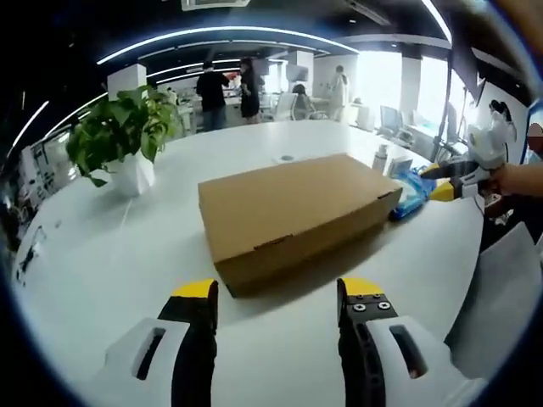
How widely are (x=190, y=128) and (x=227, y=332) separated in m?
3.384

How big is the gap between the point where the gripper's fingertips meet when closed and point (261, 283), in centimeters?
11.6

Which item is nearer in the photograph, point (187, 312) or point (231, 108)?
point (187, 312)

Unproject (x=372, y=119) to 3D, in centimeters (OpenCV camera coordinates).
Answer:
(239.0, -208.3, 376.0)

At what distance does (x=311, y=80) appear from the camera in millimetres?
4956

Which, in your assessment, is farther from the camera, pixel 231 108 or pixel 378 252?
pixel 231 108

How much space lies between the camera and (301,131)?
2.862ft

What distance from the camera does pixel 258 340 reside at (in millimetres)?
158

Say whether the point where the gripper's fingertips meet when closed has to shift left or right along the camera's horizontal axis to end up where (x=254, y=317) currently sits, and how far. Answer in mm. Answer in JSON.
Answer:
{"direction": "left", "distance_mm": 25}

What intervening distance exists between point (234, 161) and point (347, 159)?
353mm

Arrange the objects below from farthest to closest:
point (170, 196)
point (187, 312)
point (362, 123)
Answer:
point (362, 123) > point (170, 196) > point (187, 312)

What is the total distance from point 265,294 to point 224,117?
3075 millimetres

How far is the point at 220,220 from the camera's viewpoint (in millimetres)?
197

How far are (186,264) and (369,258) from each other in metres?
0.288

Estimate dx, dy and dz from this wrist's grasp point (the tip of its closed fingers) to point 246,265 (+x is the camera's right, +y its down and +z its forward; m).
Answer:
(-0.029, 0.014, 0.047)

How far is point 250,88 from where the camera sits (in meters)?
2.300

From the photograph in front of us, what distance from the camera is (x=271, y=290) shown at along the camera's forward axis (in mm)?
214

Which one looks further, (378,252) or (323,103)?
(323,103)

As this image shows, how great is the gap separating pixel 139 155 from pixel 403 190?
0.668m

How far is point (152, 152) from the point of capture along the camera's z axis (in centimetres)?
31.7

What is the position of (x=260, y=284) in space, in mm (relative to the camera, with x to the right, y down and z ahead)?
(-24, 110, 221)

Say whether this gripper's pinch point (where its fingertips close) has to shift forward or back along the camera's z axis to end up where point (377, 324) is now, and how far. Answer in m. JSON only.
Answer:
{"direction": "back", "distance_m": 0.069}

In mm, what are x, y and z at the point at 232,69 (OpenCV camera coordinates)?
(-1513, -4377, 4574)

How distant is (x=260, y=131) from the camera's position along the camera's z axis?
878mm

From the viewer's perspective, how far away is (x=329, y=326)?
0.170 m

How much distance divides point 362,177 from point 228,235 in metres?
0.227

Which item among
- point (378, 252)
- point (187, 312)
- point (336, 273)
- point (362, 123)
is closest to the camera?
point (187, 312)
